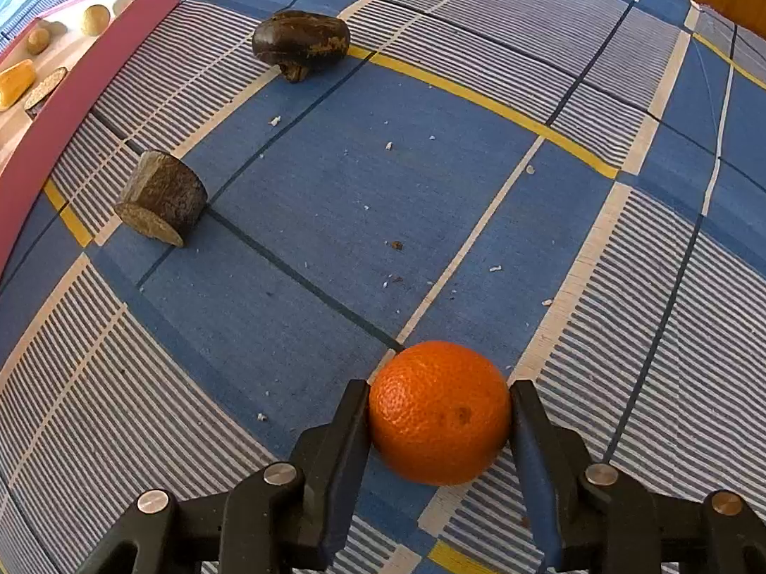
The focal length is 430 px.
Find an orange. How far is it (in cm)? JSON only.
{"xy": [440, 411], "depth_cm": 10.0}
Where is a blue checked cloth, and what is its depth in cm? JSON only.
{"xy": [589, 136], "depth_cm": 17.9}
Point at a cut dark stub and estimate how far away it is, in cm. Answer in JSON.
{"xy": [163, 199], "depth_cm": 13.0}
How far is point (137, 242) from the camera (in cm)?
14.9
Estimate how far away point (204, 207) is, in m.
0.157
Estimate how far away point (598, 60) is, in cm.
20.3
